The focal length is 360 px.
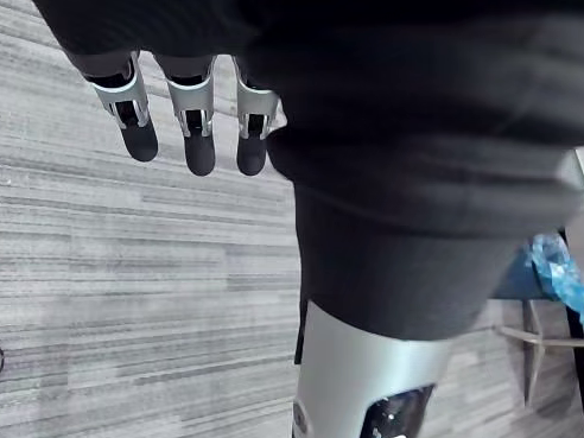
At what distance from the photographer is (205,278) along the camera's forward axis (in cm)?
68.7

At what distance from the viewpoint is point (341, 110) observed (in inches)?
2.46

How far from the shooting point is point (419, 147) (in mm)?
59

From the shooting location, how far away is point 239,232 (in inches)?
29.27

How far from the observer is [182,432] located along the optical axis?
2.062 feet

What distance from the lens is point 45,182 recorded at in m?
0.541

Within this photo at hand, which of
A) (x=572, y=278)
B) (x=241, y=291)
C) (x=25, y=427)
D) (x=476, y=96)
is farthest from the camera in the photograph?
(x=572, y=278)

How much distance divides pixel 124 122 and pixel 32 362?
1.771ft

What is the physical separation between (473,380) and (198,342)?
0.951 metres

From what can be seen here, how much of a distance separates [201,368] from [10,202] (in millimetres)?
424

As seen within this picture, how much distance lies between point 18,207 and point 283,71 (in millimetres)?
612

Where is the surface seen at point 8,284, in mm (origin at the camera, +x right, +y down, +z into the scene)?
(-417, 96, 501)

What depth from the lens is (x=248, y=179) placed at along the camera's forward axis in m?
0.771

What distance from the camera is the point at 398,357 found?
7.8 cm

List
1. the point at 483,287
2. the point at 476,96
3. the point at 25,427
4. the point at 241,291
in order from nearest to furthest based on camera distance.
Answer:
the point at 476,96 < the point at 483,287 < the point at 25,427 < the point at 241,291

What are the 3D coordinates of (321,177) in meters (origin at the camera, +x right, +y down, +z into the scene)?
(0.005, -0.008, 0.066)

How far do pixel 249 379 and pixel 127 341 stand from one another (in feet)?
0.856

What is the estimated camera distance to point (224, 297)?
70.6cm

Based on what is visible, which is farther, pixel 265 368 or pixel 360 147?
pixel 265 368

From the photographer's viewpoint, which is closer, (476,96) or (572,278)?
(476,96)

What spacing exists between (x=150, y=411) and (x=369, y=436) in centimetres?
64.2

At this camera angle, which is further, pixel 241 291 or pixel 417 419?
pixel 241 291

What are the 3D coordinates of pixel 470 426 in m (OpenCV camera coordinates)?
(0.541, 0.633, 1.140)
